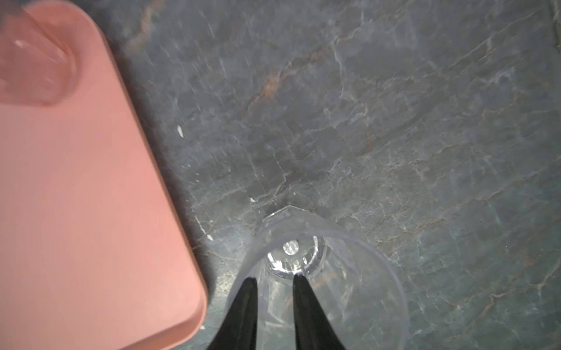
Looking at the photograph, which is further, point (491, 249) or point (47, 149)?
point (491, 249)

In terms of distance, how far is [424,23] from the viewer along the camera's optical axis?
6.70 inches

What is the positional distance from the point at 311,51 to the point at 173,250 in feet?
0.652

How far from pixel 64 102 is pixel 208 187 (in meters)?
0.130

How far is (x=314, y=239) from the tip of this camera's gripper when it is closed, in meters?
0.086

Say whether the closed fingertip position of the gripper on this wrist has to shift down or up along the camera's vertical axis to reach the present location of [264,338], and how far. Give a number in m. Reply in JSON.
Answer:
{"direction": "down", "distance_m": 0.085}

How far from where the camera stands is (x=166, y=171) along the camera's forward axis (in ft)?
0.552

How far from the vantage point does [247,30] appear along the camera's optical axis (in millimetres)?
165

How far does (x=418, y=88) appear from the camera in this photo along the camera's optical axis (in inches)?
6.82

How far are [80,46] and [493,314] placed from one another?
426mm

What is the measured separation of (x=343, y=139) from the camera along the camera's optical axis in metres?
0.173

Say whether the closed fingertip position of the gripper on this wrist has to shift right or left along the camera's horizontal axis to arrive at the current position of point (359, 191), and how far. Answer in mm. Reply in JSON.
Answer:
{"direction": "right", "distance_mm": 78}

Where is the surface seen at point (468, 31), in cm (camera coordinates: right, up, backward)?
(17.0, 11.7, -17.2)

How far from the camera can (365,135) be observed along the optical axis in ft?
0.570

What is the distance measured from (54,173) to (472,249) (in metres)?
0.373

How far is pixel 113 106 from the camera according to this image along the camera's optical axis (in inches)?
6.27

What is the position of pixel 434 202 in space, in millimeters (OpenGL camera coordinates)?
(147, -25, -180)

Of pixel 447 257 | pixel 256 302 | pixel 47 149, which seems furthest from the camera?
pixel 447 257

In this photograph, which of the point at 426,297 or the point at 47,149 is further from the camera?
the point at 426,297

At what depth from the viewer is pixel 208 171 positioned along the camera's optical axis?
17.0 cm

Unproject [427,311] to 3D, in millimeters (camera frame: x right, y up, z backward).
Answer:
(145, -122, -185)

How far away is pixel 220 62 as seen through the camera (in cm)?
16.5

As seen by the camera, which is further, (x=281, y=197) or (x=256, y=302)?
(x=281, y=197)

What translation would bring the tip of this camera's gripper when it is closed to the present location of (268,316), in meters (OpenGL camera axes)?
(-0.004, -0.067, -0.078)

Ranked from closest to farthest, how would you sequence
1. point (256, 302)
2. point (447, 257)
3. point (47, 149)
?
point (256, 302) < point (47, 149) < point (447, 257)

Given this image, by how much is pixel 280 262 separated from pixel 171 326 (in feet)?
0.360

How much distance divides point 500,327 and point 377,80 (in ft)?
0.821
